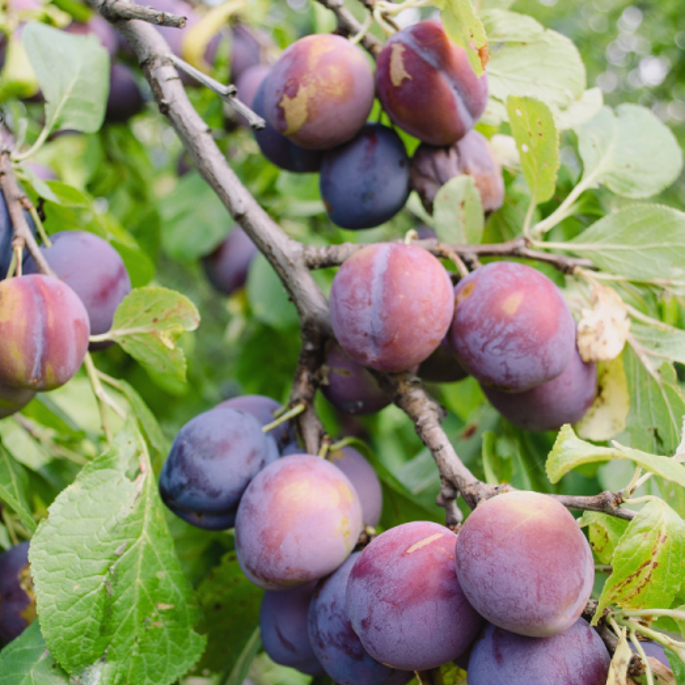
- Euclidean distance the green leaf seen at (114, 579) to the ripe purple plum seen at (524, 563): 13.0 cm
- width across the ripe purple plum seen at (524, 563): 3.9 cm
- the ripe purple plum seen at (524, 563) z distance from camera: 26.8 cm
